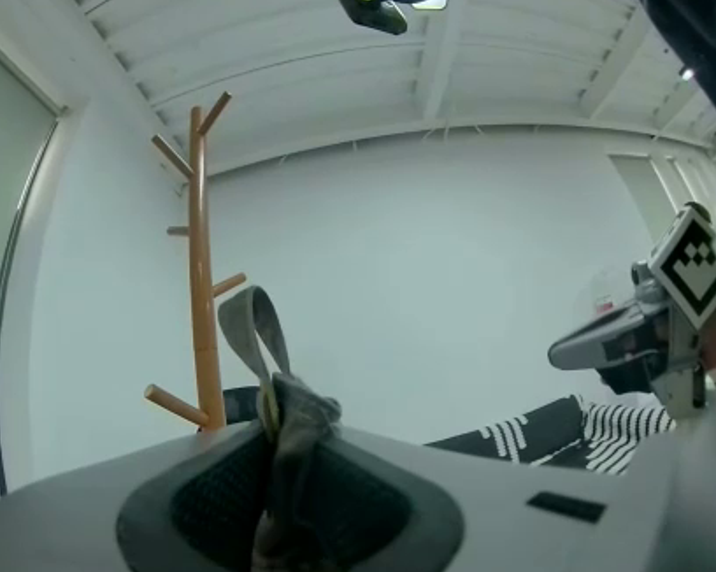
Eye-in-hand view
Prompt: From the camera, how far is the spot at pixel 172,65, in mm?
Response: About 1079 mm

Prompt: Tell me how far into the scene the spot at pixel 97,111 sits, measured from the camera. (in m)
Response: About 0.81 m

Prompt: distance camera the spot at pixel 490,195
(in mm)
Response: About 2018 mm

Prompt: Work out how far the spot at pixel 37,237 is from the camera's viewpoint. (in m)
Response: About 0.51 m

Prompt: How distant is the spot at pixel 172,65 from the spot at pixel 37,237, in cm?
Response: About 134 cm

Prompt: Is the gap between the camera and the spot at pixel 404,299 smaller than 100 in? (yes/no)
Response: Yes

